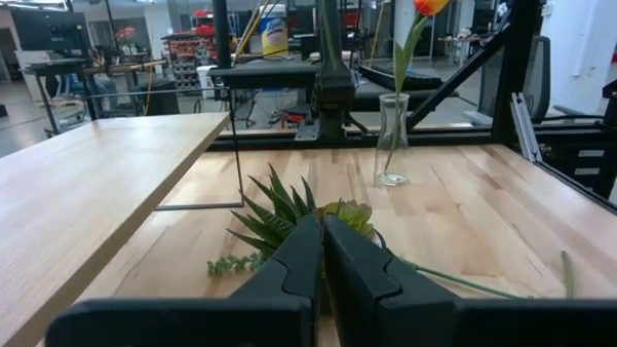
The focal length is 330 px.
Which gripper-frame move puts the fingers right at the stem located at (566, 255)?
12.1 in right, 6.5 in down, 9.1 in forward

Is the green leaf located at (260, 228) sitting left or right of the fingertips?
left

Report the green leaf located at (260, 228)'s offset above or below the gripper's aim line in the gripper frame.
3.8 in down

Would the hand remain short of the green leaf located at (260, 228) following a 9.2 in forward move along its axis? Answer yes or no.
no

